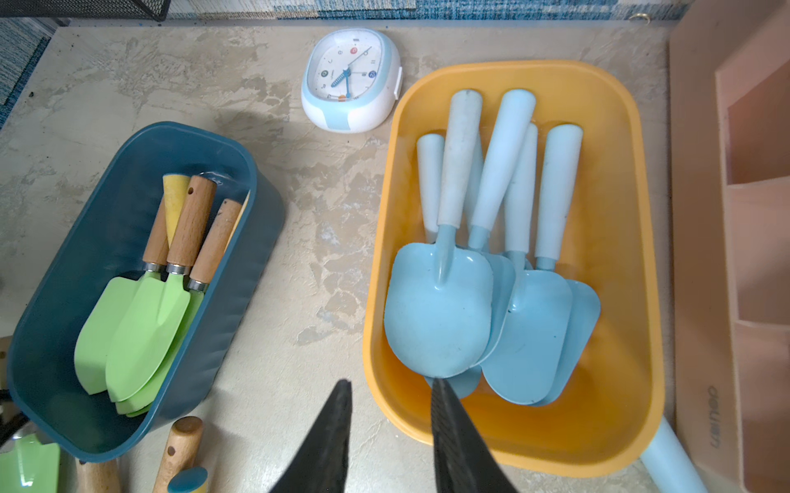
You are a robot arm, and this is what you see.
Which way should the camera pan to push the pale blue shovel handle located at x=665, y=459 out of the frame as quickly as possible: left or right? Answer: Left
Moving from the wood-handled green shovel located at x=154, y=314 to the pale blue shovel handle, does the horizontal pixel coordinate increase? Answer: Yes
On a round trip from its current spot to the wood-handled green shovel and back, does the gripper's return leg head left in the camera view? Answer: No
Scanning upward from the bottom edge of the image, which of the wood-handled green shovel or the pale blue shovel handle do you hit last? Answer: The wood-handled green shovel
Suppose the gripper picks items starting from the bottom of the frame and working up. Which of the wood-handled green shovel or the pale blue shovel handle does it pick second? Answer: The wood-handled green shovel
Pulled directly away from the camera, would the wood-handled green shovel lead the way ahead of the pale blue shovel handle? Answer: Yes
